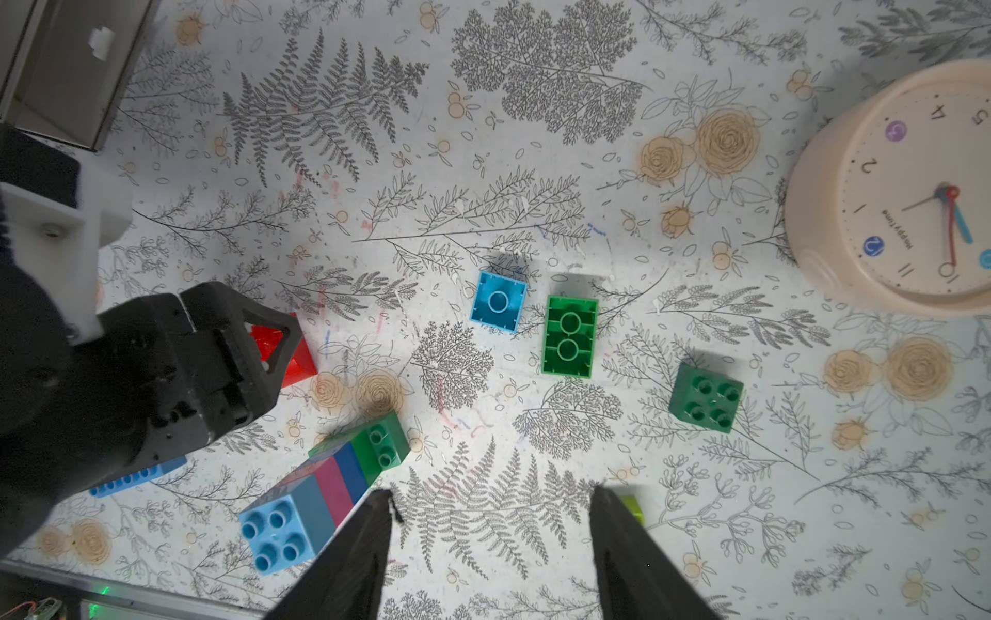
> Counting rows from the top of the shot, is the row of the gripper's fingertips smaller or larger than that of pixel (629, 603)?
Smaller
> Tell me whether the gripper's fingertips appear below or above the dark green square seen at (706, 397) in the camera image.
Below
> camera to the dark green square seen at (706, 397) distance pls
21.8 centimetres
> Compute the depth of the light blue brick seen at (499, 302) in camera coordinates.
22.7 centimetres
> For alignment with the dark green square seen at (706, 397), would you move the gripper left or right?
Right
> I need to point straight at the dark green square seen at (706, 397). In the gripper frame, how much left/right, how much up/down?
Right 13.4 centimetres / down 5.5 centimetres
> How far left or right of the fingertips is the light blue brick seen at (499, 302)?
Right 0.4 centimetres
